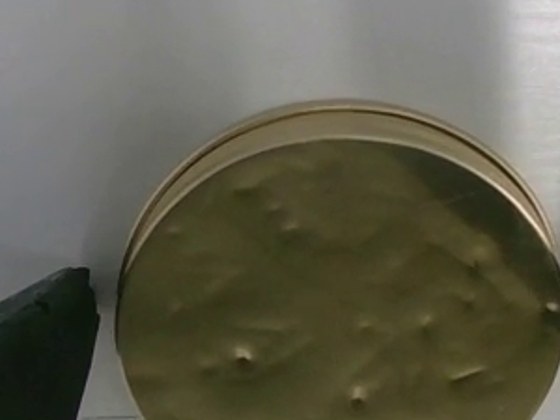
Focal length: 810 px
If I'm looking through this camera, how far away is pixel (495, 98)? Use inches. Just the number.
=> 5.2
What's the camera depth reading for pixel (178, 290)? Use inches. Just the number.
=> 5.4
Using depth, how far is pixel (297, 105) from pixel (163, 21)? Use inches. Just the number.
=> 1.0
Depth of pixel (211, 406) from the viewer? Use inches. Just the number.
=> 5.8
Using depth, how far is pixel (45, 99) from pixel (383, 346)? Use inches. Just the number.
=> 2.8
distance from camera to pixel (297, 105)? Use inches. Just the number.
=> 5.3
